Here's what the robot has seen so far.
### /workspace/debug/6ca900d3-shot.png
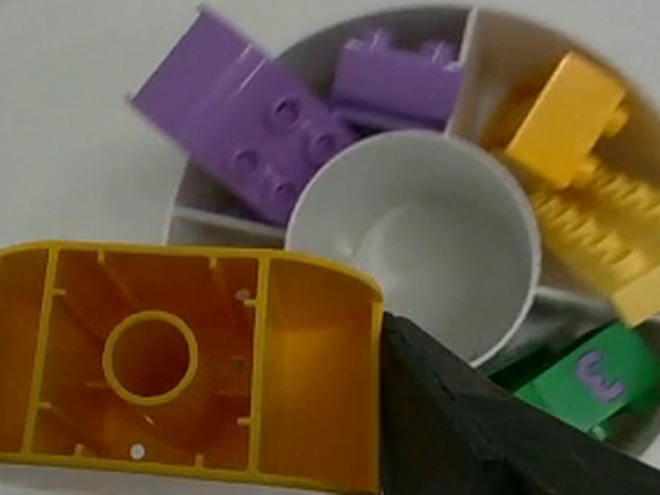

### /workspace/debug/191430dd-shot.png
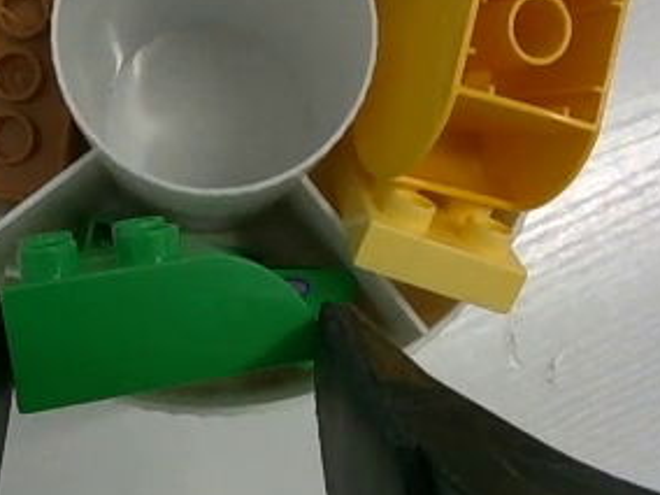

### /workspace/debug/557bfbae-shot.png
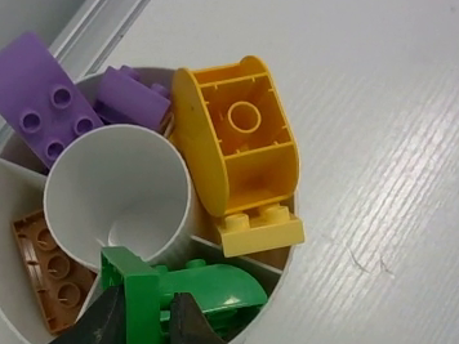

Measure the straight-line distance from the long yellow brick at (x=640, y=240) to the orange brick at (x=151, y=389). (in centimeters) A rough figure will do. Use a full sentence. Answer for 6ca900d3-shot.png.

distance from the long yellow brick at (x=640, y=240) to the orange brick at (x=151, y=389) is roughly 14 centimetres

